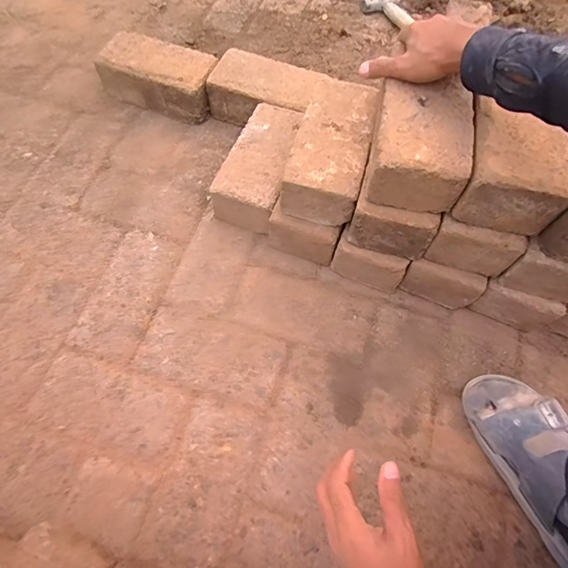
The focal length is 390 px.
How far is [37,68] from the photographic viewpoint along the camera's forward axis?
0.812m

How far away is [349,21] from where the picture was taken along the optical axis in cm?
89.6

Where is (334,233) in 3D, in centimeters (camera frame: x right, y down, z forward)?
(7.2, -7.2, 56.2)

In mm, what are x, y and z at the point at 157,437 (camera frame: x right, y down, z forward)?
(-167, 204, 520)

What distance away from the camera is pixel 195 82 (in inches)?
27.26

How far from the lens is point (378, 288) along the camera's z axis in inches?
24.06

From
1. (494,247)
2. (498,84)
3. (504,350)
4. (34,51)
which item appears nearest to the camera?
(498,84)

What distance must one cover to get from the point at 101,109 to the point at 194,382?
57.7 cm

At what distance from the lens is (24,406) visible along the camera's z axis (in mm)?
528

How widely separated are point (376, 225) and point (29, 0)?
1009 millimetres

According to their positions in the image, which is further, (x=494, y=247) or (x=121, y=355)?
(x=121, y=355)

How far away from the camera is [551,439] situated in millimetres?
468

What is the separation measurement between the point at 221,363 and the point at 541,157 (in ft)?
1.516

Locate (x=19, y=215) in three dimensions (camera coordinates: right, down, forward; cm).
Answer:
(-44.6, -11.6, 66.2)

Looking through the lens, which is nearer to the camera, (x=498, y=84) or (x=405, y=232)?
(x=498, y=84)

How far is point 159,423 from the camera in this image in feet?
1.728

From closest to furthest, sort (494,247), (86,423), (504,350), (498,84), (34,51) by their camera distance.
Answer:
1. (498,84)
2. (494,247)
3. (86,423)
4. (504,350)
5. (34,51)

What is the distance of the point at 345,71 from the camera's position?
32.45 inches

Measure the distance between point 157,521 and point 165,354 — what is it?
0.678ft

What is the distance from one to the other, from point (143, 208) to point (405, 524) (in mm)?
590

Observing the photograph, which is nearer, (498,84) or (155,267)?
(498,84)

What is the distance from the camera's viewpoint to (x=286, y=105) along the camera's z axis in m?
0.674

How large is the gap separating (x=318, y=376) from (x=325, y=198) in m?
0.248
